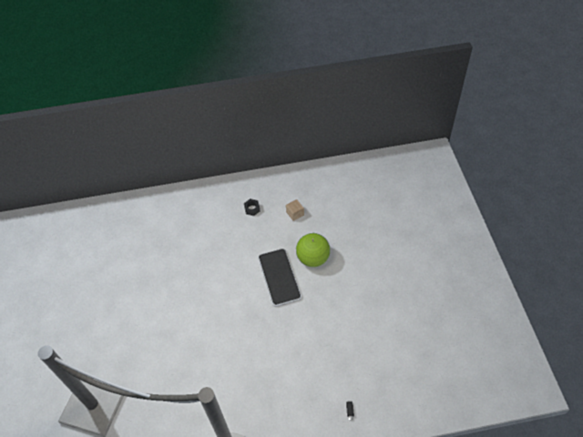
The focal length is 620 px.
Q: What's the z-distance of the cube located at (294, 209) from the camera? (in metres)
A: 1.56 m
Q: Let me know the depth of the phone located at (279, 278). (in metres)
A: 1.48 m
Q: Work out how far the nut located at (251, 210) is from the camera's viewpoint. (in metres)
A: 1.58 m
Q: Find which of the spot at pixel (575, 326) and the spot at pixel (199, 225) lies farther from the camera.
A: The spot at pixel (575, 326)
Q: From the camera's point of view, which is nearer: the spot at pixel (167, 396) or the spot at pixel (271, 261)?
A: The spot at pixel (167, 396)
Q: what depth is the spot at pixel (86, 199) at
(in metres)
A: 1.65 m
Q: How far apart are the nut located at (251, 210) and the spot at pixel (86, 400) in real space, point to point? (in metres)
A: 0.60 m
